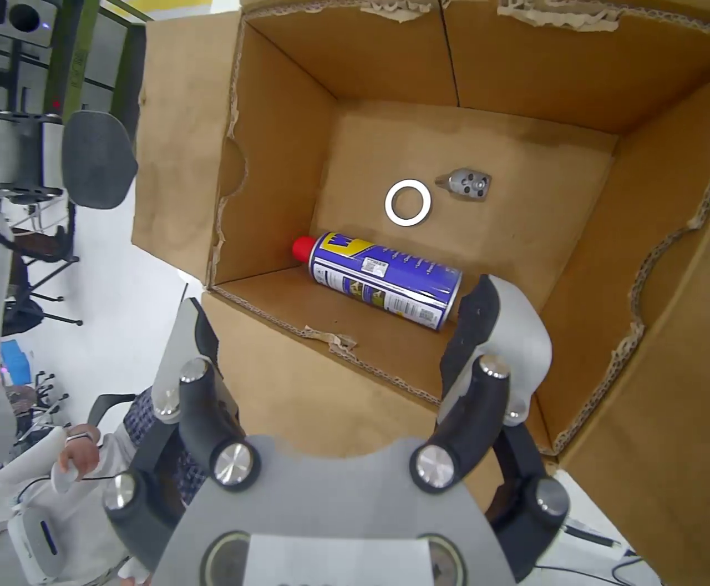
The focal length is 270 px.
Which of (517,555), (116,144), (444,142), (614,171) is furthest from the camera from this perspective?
(444,142)

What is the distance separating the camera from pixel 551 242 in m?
0.245

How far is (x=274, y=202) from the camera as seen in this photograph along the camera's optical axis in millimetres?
297

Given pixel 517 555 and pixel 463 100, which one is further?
pixel 463 100

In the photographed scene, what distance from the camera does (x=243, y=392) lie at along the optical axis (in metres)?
0.250

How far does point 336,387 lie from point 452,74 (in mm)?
262

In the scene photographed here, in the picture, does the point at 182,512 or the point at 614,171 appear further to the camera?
the point at 614,171

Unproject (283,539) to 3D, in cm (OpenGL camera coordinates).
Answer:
(-1.1, -4.8, -4.6)

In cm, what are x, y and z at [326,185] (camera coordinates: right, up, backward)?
(-2.3, 12.6, -34.8)

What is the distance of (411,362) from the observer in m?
0.210

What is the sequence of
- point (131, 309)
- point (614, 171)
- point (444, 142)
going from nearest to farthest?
point (614, 171), point (444, 142), point (131, 309)

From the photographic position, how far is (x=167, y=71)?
0.223 metres

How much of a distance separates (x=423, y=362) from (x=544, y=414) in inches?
3.60

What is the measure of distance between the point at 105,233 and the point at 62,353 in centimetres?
152.4

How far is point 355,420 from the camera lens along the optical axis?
0.196m

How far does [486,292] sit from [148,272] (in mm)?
1914

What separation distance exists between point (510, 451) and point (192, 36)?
1.100 feet

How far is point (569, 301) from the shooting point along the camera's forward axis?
20.8cm

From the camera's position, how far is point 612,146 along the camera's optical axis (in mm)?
210

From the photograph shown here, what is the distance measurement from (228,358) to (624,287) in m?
0.307

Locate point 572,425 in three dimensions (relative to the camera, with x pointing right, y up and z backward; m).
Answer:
(0.133, -0.084, -0.141)

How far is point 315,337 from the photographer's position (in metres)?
0.218

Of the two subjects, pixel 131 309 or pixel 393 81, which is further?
pixel 131 309
